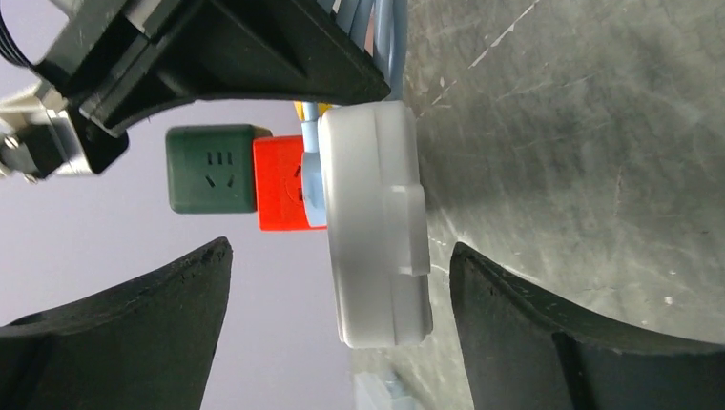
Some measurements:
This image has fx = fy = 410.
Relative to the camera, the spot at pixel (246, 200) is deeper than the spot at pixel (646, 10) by 103 millimeters.
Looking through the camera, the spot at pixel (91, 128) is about 201 millimeters away.
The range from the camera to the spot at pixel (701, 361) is 44 millimeters.
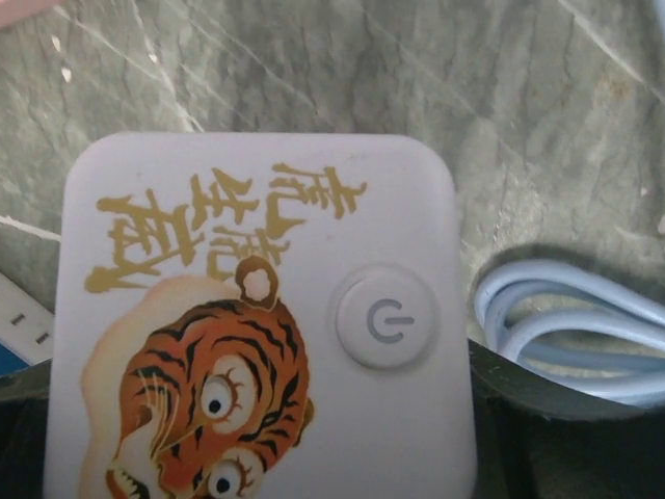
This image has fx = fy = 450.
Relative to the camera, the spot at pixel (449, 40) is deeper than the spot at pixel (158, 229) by 81 millimeters.
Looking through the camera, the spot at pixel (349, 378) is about 67 millimeters away.
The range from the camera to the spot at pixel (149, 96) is 164 millimeters.
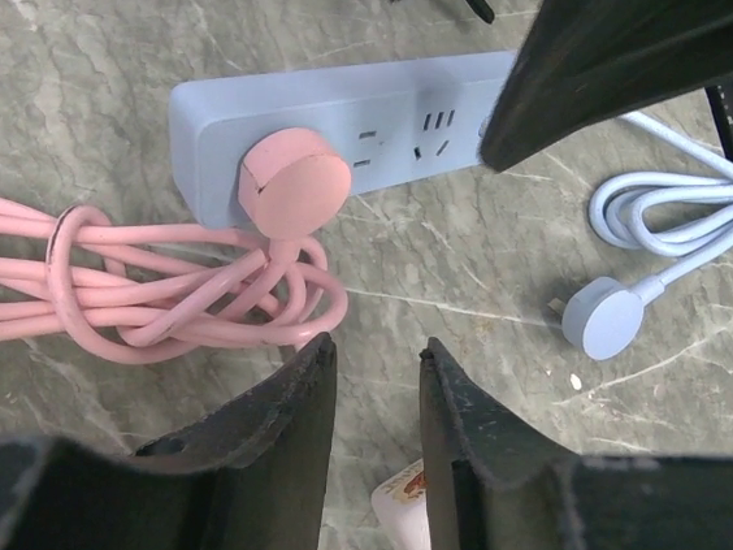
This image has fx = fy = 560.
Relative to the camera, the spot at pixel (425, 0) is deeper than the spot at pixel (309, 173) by 122 millimeters.
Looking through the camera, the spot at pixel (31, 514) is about 33 millimeters away.
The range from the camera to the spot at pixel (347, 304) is 260 millimeters.
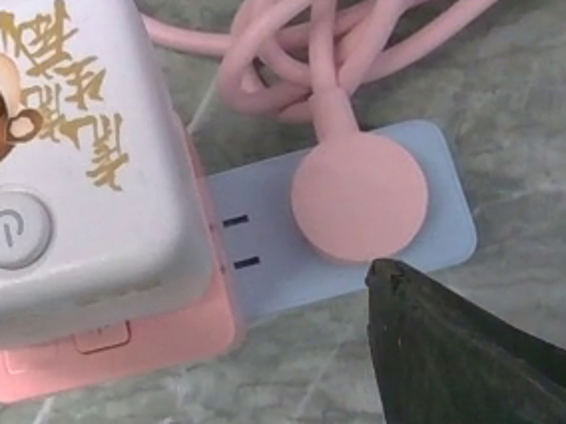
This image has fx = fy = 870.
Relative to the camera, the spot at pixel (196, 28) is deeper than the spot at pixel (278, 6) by 49 millimeters.
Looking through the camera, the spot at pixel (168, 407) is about 286 millimeters away.
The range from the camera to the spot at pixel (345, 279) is 257 millimeters.
